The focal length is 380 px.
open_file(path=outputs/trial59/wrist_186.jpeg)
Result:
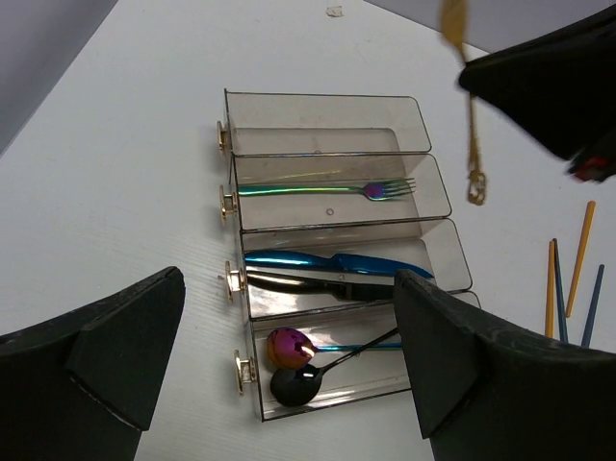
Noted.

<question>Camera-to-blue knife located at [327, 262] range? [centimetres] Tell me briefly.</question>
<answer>Somewhere near 40.9cm.</answer>
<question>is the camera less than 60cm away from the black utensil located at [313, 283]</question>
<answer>Yes.</answer>
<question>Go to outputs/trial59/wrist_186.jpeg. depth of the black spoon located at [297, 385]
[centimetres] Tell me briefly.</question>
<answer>34.0cm from the camera.</answer>
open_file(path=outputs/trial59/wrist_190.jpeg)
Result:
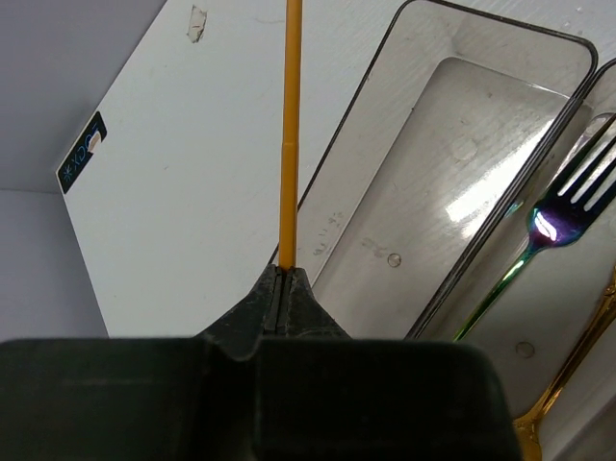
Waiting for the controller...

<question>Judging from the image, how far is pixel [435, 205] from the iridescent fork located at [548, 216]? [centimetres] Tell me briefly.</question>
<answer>5.4cm or so.</answer>
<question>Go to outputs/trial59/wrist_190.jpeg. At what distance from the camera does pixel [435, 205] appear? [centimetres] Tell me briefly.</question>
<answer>I'd say 20.8cm.</answer>
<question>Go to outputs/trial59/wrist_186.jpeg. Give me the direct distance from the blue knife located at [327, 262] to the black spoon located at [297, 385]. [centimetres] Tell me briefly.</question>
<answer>About 13.2cm, straight-line.</answer>
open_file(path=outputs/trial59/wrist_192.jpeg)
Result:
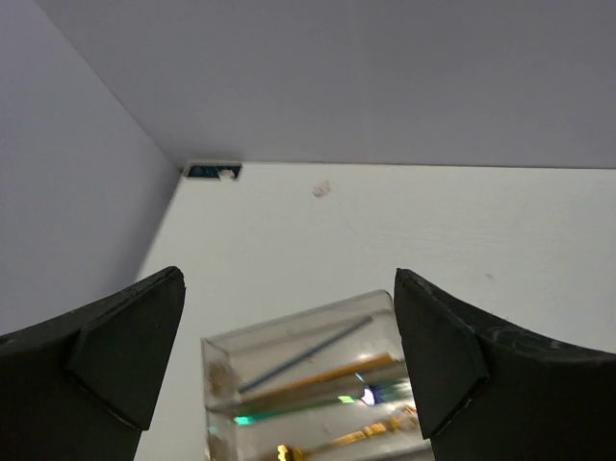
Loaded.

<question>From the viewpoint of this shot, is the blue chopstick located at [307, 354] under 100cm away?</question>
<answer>Yes.</answer>
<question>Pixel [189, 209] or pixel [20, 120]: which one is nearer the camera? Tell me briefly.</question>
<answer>I'd say pixel [20, 120].</answer>
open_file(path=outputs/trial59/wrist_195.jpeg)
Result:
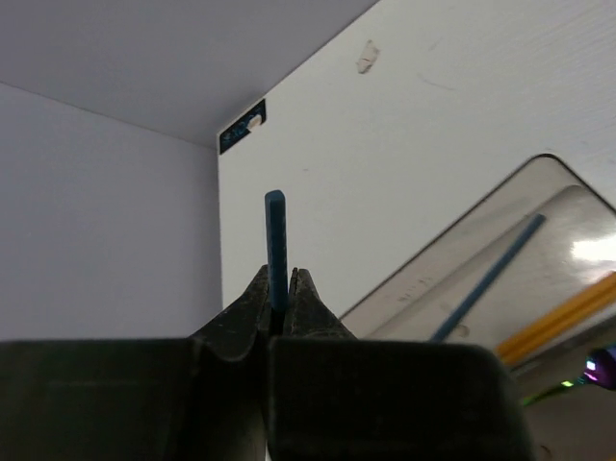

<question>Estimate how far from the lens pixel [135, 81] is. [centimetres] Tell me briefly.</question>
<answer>Somewhere near 43.6cm.</answer>
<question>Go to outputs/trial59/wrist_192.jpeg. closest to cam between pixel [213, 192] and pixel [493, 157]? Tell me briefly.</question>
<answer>That's pixel [493, 157].</answer>
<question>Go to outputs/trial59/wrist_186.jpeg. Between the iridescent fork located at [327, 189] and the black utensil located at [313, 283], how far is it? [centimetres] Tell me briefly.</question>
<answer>It's about 11.7cm.</answer>
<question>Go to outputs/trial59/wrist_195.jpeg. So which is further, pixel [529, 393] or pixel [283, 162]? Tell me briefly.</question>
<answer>Probably pixel [283, 162].</answer>
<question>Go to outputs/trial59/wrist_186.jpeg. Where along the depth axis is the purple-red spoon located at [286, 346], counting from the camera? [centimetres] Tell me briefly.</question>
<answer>Its depth is about 34.5cm.</answer>
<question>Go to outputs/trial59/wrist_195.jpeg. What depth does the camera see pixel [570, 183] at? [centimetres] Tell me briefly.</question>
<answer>Roughly 22.1cm.</answer>
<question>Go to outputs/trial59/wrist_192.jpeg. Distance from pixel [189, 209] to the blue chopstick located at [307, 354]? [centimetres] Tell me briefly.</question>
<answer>~32.3cm</answer>
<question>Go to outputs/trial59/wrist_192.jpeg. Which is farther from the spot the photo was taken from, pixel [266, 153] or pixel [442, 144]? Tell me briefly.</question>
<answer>Looks like pixel [266, 153].</answer>
